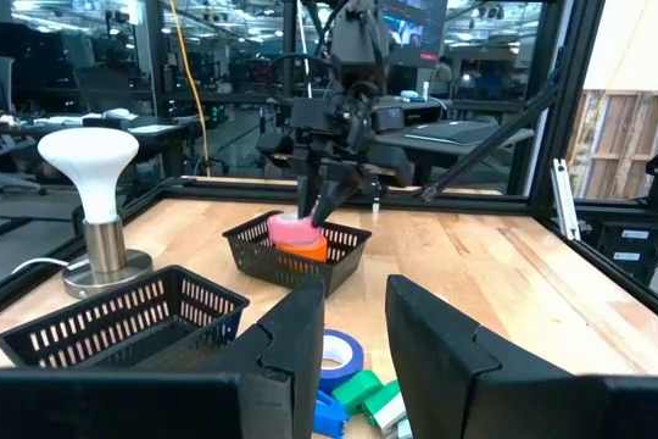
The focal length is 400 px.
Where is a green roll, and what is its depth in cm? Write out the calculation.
Location: (357, 389)
Edge pixels: (342, 403), (374, 374)
Apparent size = sqrt((374 - 342)^2 + (403 - 374)^2) = 43 px
Actual size ≈ 3.4 cm
Depth = focal length * actual size / apparent size = 400 * 3.4 / 43 = 31.6 cm
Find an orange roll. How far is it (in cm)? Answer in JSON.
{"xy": [314, 250], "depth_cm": 46.9}
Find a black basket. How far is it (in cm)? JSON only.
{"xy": [155, 324], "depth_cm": 38.8}
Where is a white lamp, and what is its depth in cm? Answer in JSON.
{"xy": [89, 153], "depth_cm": 39.6}
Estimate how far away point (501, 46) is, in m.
3.095
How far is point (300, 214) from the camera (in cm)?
47.9
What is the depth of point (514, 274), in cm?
52.9
